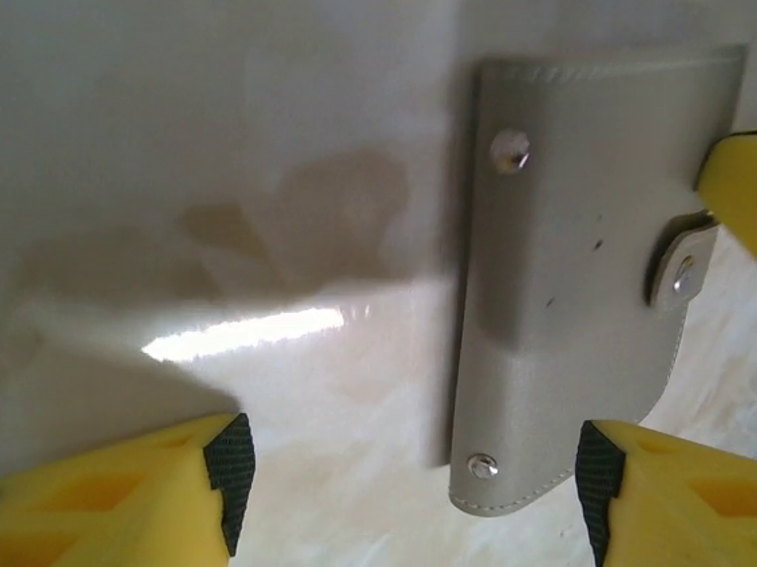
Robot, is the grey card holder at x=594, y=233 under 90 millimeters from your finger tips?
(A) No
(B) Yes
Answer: B
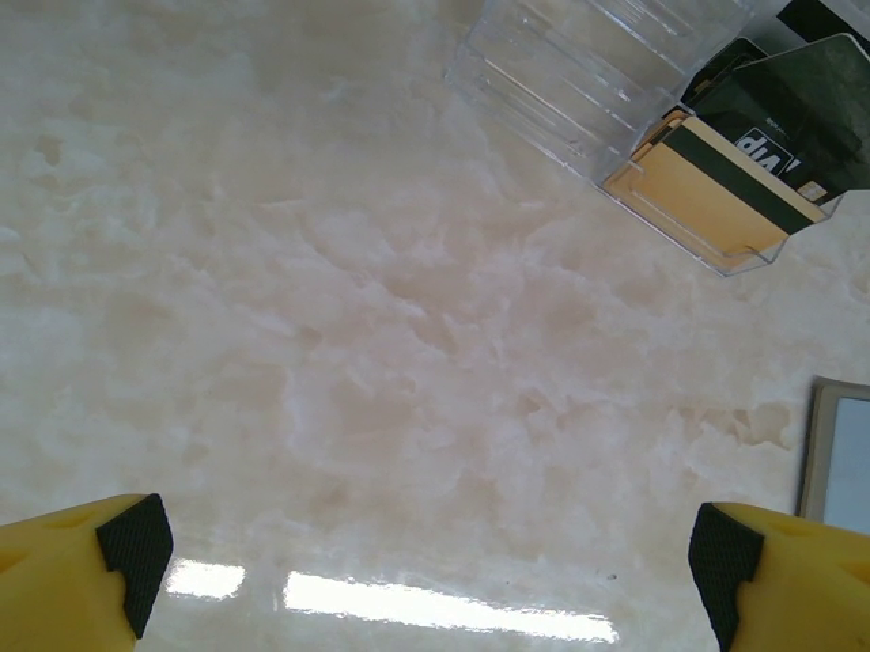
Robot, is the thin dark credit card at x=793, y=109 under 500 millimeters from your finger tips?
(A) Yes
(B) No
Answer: A
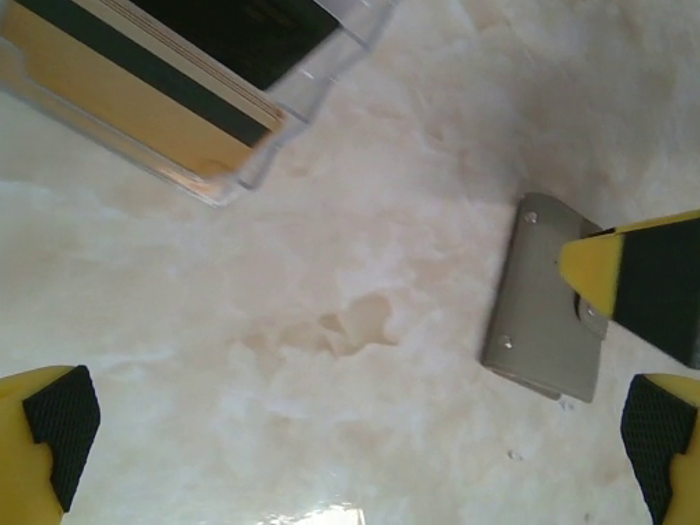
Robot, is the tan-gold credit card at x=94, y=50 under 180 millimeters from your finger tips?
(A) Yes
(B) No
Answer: A
